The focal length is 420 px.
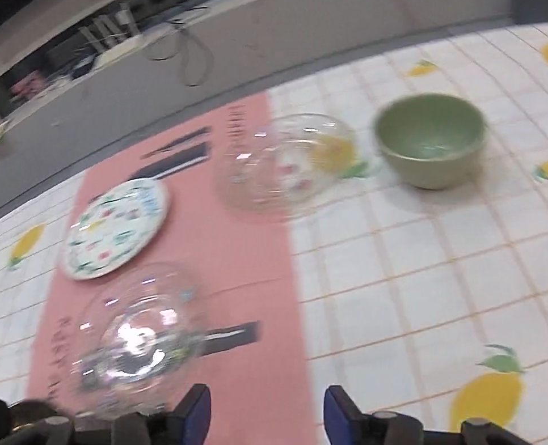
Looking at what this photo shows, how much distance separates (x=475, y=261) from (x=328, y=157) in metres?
0.184

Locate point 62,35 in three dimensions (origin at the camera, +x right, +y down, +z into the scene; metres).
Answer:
(-0.856, -0.812, 1.495)

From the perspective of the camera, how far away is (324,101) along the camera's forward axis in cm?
49.3

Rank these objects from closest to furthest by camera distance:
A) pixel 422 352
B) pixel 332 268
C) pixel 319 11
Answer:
1. pixel 422 352
2. pixel 332 268
3. pixel 319 11

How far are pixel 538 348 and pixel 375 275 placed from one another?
0.131 meters

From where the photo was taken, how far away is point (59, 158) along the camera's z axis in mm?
1599

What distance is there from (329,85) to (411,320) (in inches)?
13.45

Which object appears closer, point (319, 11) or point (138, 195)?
point (138, 195)

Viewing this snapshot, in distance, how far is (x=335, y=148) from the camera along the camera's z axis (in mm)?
423

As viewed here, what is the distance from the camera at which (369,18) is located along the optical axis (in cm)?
137.0

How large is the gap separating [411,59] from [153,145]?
36.1 centimetres

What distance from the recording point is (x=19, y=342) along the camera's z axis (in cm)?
40.3

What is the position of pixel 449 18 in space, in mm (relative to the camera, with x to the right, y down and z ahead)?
(640, -785, 1361)

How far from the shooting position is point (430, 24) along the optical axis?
1384mm

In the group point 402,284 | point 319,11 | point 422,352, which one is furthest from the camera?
point 319,11

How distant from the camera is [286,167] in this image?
42.8 cm

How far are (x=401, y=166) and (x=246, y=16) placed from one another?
48.75 inches

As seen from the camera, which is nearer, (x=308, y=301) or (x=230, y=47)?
(x=308, y=301)

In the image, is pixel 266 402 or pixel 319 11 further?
pixel 319 11

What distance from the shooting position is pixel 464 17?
1.358 meters

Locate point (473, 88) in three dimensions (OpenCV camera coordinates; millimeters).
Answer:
(220, -158, 425)

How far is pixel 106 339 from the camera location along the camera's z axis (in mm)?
356

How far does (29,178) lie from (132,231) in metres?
1.520
